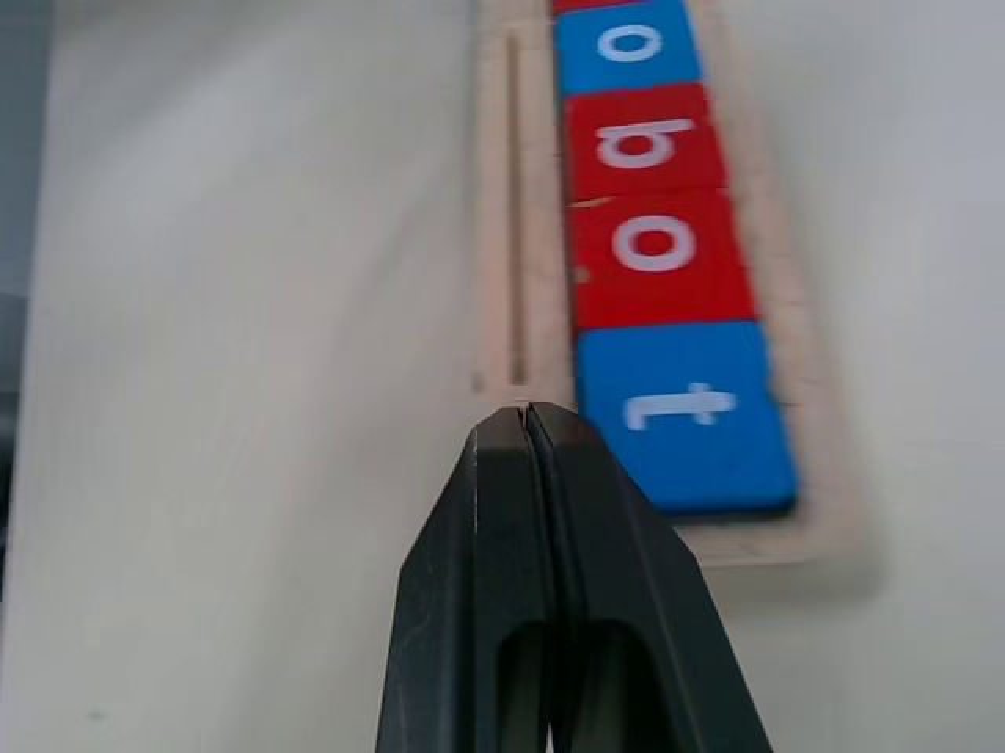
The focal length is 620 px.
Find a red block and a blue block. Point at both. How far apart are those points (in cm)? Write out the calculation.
Red block: pixel (633, 141), depth ≈ 13.3 cm
Blue block: pixel (676, 396), depth ≈ 10.7 cm
Offset in the image plane ≈ 5.4 cm
Depth offset = 13.3 − 10.7 = 2.6 cm
Total distance = √(offset in the image plane² + depth offset²) = √(5.4² + 2.6²) = 6.0 cm
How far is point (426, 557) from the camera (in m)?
0.07
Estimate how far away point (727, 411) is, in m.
0.10
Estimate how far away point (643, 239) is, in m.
0.12
